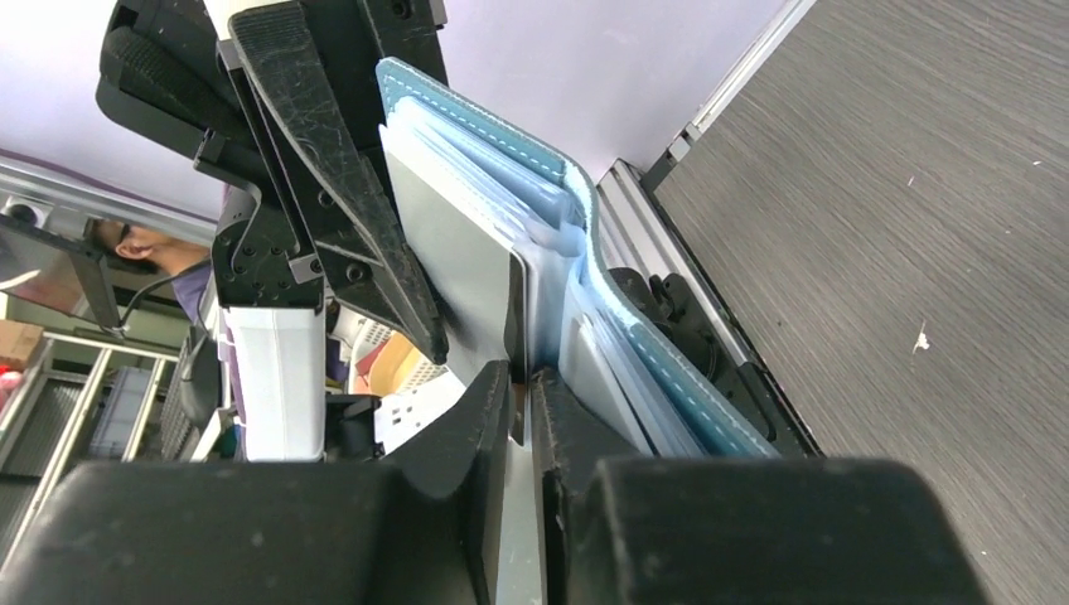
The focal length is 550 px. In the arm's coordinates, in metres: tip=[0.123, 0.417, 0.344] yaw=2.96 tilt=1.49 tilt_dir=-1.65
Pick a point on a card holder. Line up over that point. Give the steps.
Card holder: pixel (725, 435)
Spot straight below the gripper: (978, 518)
Offset right in the image ≈ 0.052 m (measured in the arm's xy plane; from this camera angle, the point appears left of the landing spot)
Offset up in the image ≈ -0.029 m (measured in the arm's xy plane; from this camera angle, the point appears above the landing spot)
Image right, in the arm's axes = (cos(yaw), sin(yaw)) = (cos(2.96), sin(2.96)) = (-0.984, 0.181)
Image up, in the arm's axes = (-sin(yaw), cos(yaw)) = (-0.181, -0.984)
Move = offset right · image right + offset up · image up = 0.052 · (-0.984, 0.181) + (-0.029) · (-0.181, -0.984) = (-0.046, 0.038) m
Goal = tip + move = (0.123, 0.417) + (-0.046, 0.038) = (0.077, 0.455) m
Length of the move = √((-0.046)² + 0.038²) = 0.060 m
Already lined up (within 0.02 m)? 0.060 ≥ 0.02, so no
